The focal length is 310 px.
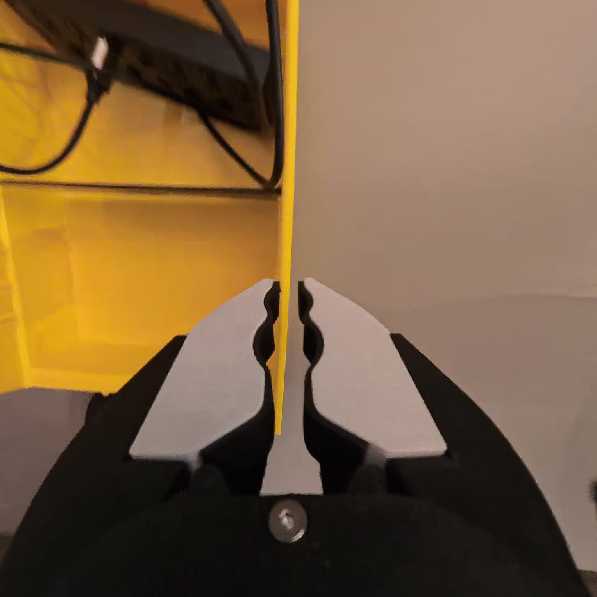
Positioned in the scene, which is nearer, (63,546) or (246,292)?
(63,546)

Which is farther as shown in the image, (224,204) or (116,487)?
(224,204)

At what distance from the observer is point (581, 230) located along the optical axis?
241 millimetres

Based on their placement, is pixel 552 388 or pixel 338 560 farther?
pixel 552 388

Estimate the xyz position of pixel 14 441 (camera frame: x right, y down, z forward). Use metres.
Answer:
(-0.291, 0.147, 0.314)

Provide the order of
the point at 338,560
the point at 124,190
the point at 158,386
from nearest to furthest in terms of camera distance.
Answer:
the point at 338,560 → the point at 158,386 → the point at 124,190

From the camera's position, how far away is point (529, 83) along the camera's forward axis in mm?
222

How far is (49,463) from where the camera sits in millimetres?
317

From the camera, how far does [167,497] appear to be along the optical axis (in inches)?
2.21

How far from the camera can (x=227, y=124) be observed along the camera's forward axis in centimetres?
23.5

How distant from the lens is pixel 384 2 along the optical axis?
0.217 m

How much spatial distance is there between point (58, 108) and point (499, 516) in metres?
0.334

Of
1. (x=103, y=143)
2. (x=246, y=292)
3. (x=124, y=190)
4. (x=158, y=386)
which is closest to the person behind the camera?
(x=158, y=386)

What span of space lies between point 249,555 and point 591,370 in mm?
336

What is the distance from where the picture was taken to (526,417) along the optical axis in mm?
277

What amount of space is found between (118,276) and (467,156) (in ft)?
0.964

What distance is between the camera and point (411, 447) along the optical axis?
2.58 inches

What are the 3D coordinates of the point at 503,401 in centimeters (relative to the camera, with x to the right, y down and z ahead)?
(17.6, 8.9, 27.5)

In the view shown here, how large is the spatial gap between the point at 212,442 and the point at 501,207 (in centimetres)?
26.4

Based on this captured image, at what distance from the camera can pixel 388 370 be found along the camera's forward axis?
8.4 cm

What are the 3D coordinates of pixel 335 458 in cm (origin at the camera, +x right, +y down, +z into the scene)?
(0.8, 3.6, 7.1)

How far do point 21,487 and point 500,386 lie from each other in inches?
19.16

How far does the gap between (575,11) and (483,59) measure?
2.36 inches
